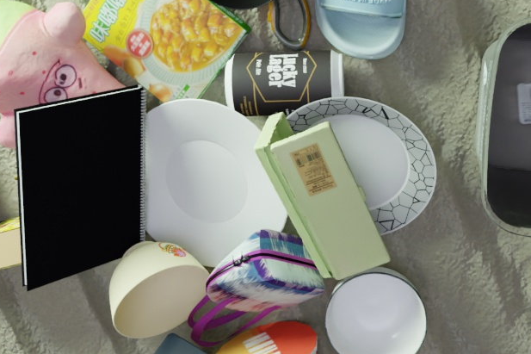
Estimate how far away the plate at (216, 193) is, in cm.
90.9
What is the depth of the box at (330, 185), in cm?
85.8
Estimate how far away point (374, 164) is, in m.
0.88
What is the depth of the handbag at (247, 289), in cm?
89.7
